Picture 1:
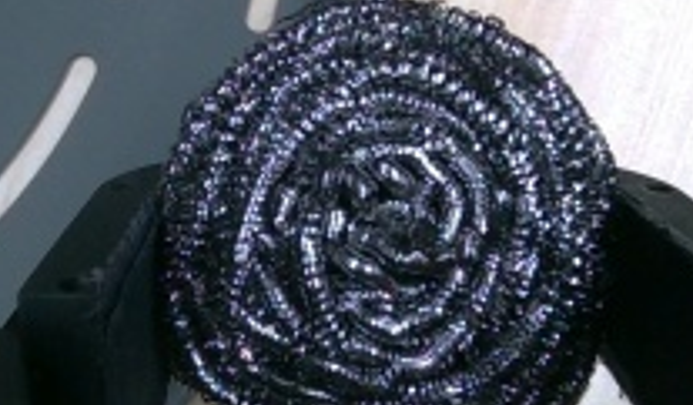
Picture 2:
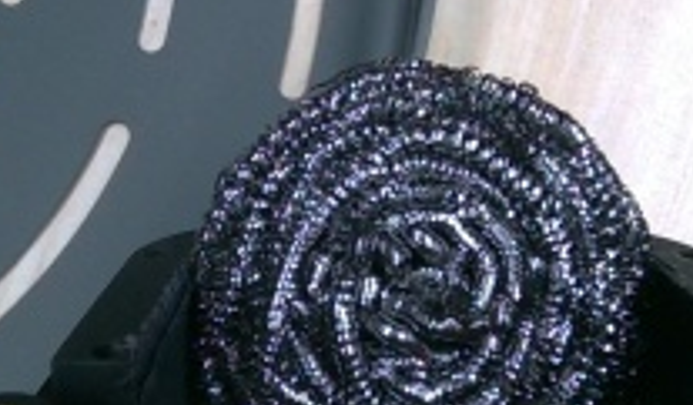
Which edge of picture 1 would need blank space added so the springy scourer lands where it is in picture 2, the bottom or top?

top

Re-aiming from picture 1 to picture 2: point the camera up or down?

up

